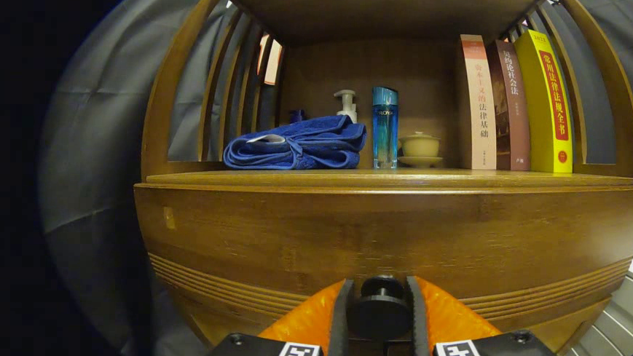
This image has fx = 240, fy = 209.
Prompt: Which of these two is further from the camera: the folded blue towel near [299, 144], the blue bottle near [384, 128]?
Response: The blue bottle

Prompt: What's the camera depth reading for the saucer near [421, 161]?
Response: Approximately 40.5 cm

Prompt: What is the depth value of pixel [213, 39]?
Response: Approximately 96.7 cm

Prompt: Pixel [535, 234] closer than 8 cm to the lens? (yes/no)
Response: No

Prompt: What's the depth of the white pump bottle near [346, 105] in this frame?
Response: Approximately 49.0 cm

Prompt: depth check: pixel [237, 118] beyond pixel [386, 81]? (yes/no)
Response: No

